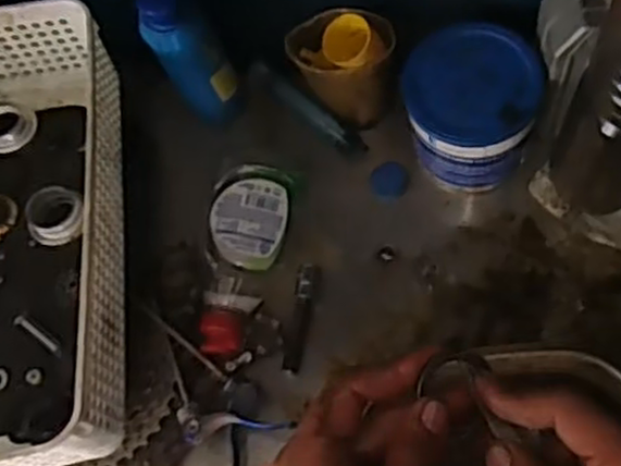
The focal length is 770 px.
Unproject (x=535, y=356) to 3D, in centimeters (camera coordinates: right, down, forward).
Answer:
(16.4, 8.9, 53.6)

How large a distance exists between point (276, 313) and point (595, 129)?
27.7 cm

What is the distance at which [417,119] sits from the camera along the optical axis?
55.5 cm

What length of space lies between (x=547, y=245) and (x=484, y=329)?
8.6 centimetres

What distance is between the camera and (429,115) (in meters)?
0.551

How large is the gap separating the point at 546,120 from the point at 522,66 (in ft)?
0.246

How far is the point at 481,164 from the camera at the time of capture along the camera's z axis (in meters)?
0.575

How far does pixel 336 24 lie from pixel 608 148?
8.94 inches

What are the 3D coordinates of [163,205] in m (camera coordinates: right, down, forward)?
(-0.115, -0.025, 0.676)

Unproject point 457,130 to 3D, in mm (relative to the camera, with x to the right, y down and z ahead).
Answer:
(109, -75, 546)

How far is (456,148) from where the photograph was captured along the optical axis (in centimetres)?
55.7

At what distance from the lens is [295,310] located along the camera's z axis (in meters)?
0.607

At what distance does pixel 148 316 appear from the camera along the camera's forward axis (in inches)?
24.02

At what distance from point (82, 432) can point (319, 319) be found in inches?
7.40

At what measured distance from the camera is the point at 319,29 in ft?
1.947

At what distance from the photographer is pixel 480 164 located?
1.886 ft

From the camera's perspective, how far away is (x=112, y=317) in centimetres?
55.3
